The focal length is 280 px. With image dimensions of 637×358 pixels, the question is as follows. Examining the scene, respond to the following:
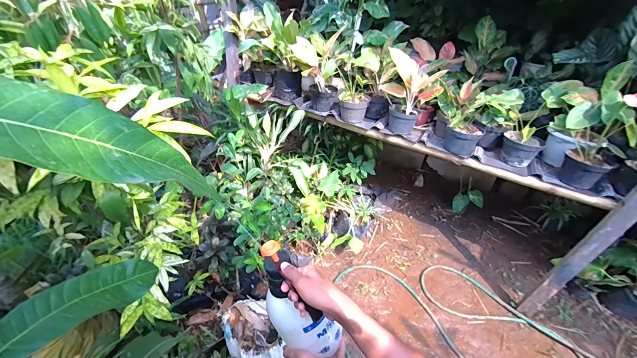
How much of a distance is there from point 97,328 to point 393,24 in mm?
2451

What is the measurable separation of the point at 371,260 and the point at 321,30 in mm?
1615

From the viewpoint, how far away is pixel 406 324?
64.09 inches

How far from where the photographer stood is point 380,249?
6.695 feet

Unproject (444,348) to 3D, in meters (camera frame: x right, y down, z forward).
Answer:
(0.693, 0.929, 1.536)

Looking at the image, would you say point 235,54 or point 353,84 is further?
point 235,54

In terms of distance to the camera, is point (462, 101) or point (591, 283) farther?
point (591, 283)

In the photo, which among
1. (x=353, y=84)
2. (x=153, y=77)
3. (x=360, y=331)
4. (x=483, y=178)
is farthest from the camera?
(x=483, y=178)

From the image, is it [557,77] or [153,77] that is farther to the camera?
[557,77]

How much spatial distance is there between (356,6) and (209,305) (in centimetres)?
202.5

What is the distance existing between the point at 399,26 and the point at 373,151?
0.999m

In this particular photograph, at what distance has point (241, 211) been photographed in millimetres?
1116

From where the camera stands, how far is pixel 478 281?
6.187 feet

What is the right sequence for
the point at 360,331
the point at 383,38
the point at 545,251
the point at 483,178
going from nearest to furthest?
the point at 360,331 < the point at 383,38 < the point at 545,251 < the point at 483,178

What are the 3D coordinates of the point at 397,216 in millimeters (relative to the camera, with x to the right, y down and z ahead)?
(651, 308, 2311)

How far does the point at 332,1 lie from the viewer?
1.906 m

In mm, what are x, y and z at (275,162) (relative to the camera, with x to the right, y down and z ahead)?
(-310, -115, 2005)

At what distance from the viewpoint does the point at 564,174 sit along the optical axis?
4.368 feet

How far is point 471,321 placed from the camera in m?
1.663

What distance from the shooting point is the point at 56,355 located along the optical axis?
3.722 ft

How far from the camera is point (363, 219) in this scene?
77.22 inches

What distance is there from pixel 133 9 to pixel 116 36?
0.797 feet

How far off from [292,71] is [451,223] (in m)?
1.741
